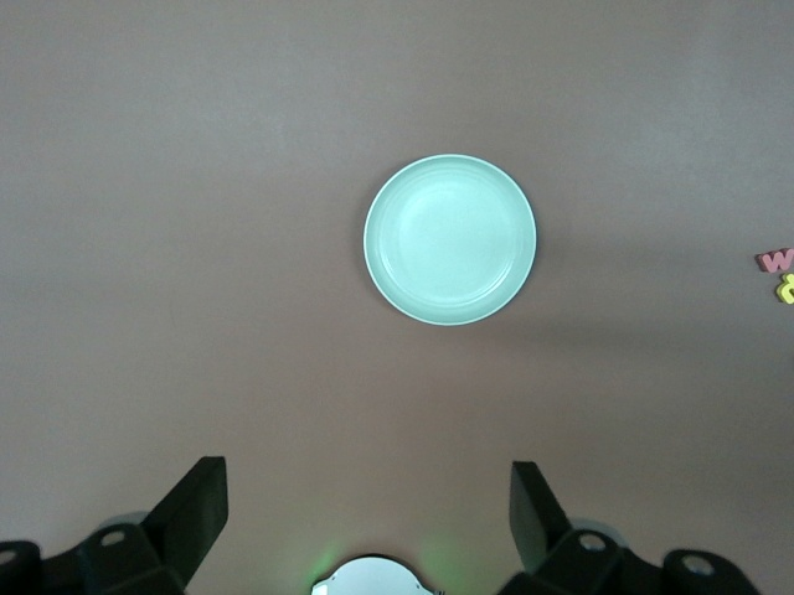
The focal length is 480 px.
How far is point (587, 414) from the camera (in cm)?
63.6
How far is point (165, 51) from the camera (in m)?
0.54
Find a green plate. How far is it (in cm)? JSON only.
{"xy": [449, 239], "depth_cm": 57.9}
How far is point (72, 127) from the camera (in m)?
0.57
